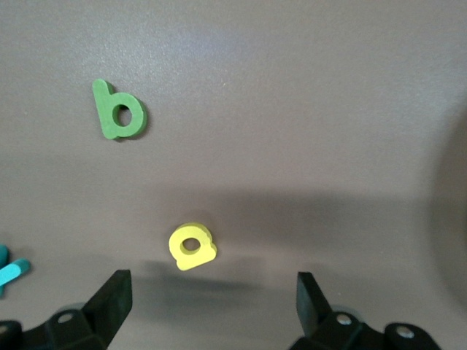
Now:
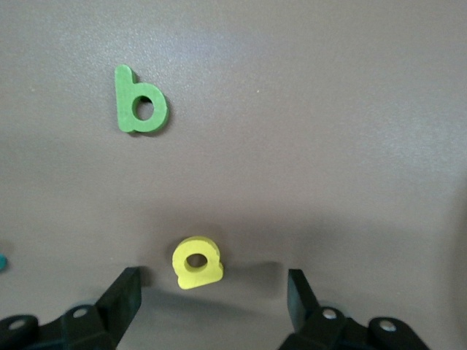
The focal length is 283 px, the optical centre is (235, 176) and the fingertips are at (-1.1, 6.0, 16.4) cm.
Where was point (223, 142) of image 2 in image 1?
[200, 135]
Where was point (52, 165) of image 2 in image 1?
[53, 177]
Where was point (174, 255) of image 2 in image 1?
[170, 241]
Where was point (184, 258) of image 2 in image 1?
[179, 243]
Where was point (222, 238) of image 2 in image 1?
[211, 222]
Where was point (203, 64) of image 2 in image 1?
[171, 66]
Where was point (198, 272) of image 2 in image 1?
[193, 254]
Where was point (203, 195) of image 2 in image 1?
[189, 185]
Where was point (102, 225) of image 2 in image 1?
[104, 223]
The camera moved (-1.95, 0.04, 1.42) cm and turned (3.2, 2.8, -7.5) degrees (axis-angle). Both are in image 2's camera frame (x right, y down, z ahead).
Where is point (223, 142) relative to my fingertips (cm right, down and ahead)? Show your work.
Match in image 1: (200, 135)
Lens distortion: small
With the camera's turn undone = (200, 135) rotated by (-3.2, -2.8, 7.5) degrees = (191, 146)
Shift in x = 191 - 223 = -32 px
Pixels from centre = 191 - 235 = -44 px
Depth = (focal length * move right - pixels from centre * move ahead) / shift = (283 * (-1.95) - (-44) * 1.42) / (-32) = (-551.85 - (-62.48)) / (-32) = -489.37 / (-32) = 15.3 cm
Right of the camera = (x - centre x) * depth / focal length = (223 - 235) * 15.3 / 283 = -0.6 cm
Down from the camera = (y - centre y) * depth / focal length = (142 - 176) * 15.3 / 283 = -1.8 cm
From the fingertips = (right, down, depth) - fingertips = (-0.6, -1.8, 15.3) - (-1.1, 6.0, 16.4) = (0.5, -7.8, -1.1) cm
Would the fingertips close on that exact spot? no
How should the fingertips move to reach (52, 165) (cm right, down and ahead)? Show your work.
Match in image 1: (53, 177)
Lens distortion: small
With the camera's turn undone = (53, 177) rotated by (-3.2, -2.8, 7.5) degrees = (33, 168)
Shift in x = 33 - 52 = -19 px
Pixels from centre = 33 - 235 = -202 px
Depth = (focal length * move right - pixels from centre * move ahead) / shift = (283 * (-1.95) - (-202) * 1.42) / (-19) = (-551.85 - (-286.84)) / (-19) = -265.01 / (-19) = 13.9 cm
Right of the camera = (x - centre x) * depth / focal length = (52 - 235) * 13.9 / 283 = -9.0 cm
Down from the camera = (y - centre y) * depth / focal length = (165 - 176) * 13.9 / 283 = -0.5 cm
From the fingertips = (right, down, depth) - fingertips = (-9.0, -0.5, 13.9) - (-1.1, 6.0, 16.4) = (-7.9, -6.5, -2.5) cm
Would the fingertips close on that exact spot? no
